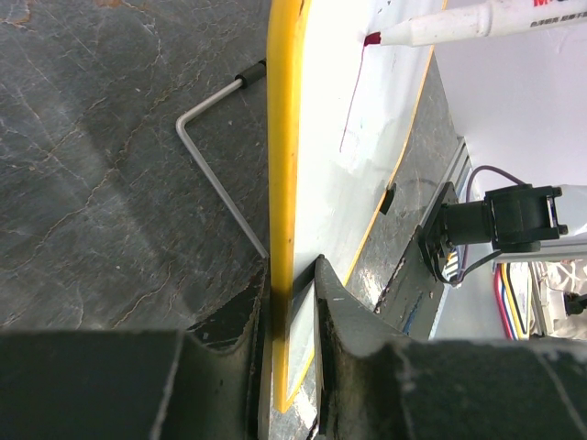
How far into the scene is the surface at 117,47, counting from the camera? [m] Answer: 0.181 m.
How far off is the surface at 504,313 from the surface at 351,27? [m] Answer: 0.918 m.
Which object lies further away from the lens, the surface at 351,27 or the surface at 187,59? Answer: The surface at 187,59.
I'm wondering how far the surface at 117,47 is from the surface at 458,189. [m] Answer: 0.628 m.
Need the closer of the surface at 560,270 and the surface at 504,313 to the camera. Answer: The surface at 504,313.
